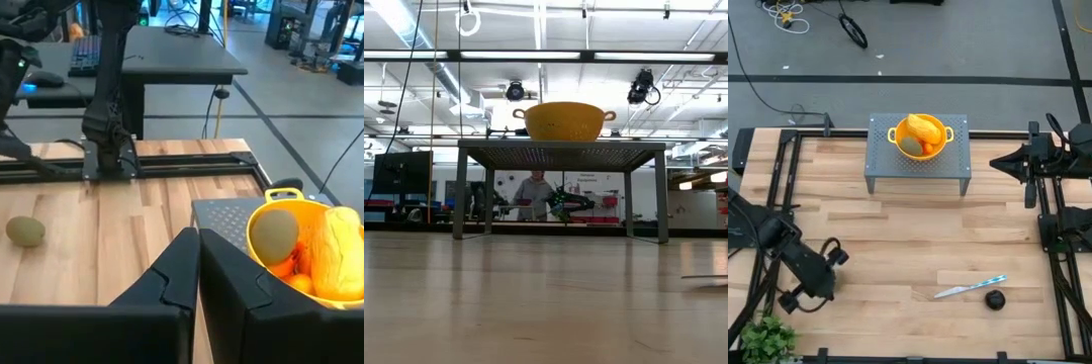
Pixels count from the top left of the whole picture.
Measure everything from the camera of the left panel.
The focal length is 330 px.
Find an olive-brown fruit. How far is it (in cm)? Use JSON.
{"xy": [24, 232], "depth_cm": 59.6}
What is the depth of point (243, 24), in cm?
615.4
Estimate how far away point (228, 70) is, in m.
1.10
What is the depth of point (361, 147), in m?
2.84
